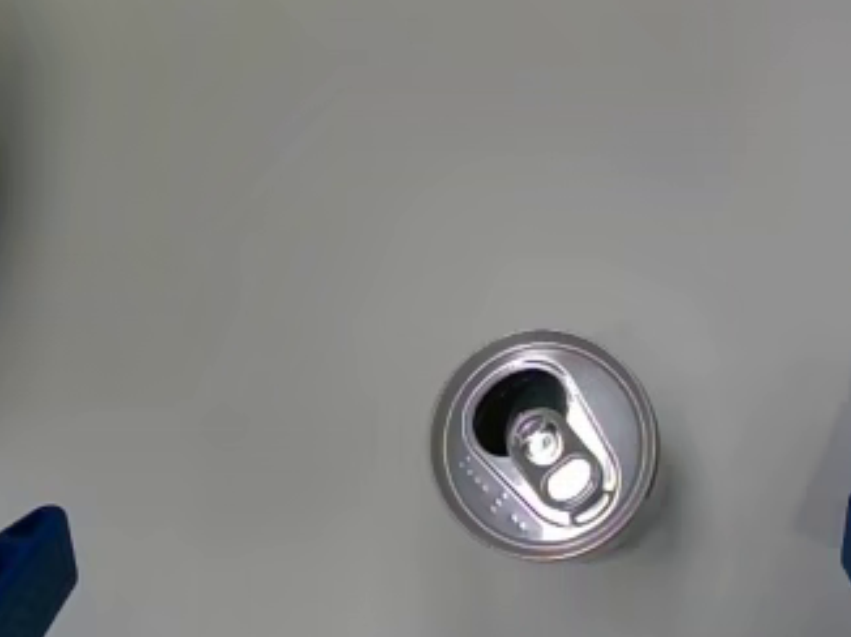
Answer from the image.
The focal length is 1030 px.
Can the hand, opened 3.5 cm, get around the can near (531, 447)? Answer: no
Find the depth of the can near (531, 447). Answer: 234 mm
